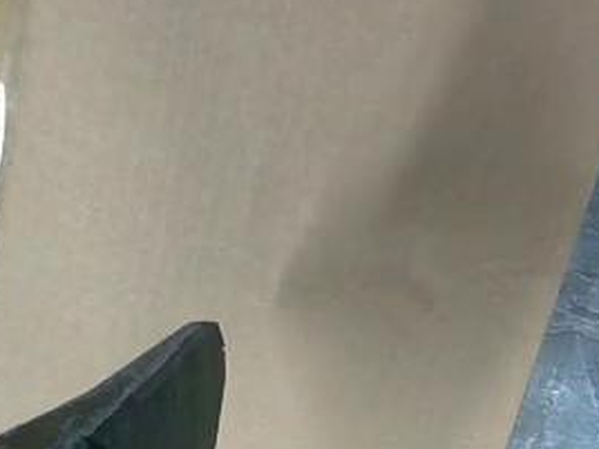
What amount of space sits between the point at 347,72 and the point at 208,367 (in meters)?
0.057

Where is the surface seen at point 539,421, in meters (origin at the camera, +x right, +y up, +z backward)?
(0.057, -0.047, -0.200)

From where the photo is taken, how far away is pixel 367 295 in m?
0.169

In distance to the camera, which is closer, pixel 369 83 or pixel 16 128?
pixel 369 83

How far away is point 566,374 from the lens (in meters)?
0.195

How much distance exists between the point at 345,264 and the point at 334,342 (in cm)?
1.7

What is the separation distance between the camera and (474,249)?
162 mm

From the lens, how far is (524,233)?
0.160 m

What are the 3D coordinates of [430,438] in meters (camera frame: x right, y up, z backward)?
(0.027, -0.044, -0.175)

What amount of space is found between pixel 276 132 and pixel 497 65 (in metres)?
0.042

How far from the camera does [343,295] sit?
6.71 inches

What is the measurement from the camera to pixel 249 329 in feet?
0.580

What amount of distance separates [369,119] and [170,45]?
1.51 inches

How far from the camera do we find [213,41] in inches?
6.39

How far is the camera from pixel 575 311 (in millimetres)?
191

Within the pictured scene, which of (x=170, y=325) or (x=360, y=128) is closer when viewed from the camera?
(x=360, y=128)

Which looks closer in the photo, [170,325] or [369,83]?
[369,83]

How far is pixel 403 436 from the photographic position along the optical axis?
0.578ft

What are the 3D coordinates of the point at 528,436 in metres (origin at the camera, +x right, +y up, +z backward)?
(0.054, -0.051, -0.202)

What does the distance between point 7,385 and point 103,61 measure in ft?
0.237

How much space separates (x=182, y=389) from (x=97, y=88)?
6.6 centimetres
